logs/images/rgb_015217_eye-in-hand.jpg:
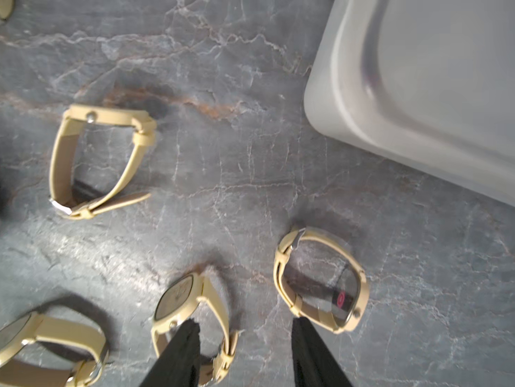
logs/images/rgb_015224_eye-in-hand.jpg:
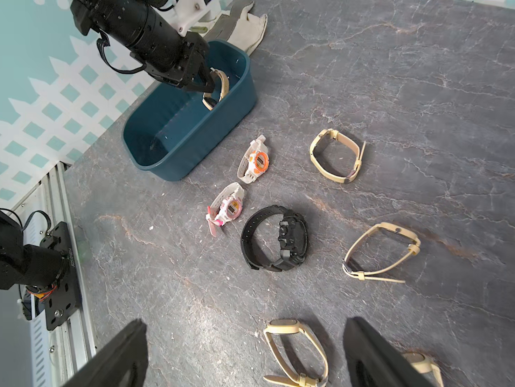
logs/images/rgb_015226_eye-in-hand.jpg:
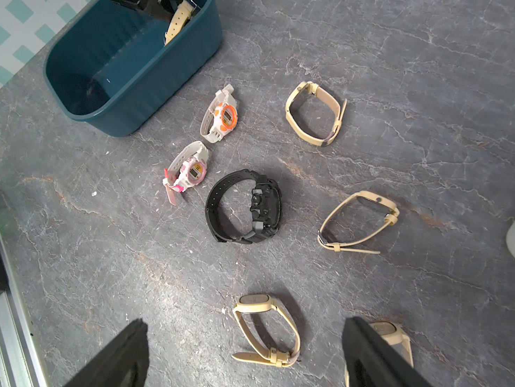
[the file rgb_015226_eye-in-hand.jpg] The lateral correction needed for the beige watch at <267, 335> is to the right.
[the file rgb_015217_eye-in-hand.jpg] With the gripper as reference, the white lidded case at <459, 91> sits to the right.
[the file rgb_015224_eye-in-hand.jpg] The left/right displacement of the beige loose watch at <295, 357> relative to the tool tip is 53 millimeters right.
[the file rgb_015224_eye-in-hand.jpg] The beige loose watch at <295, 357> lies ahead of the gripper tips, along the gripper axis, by 93 millimeters.
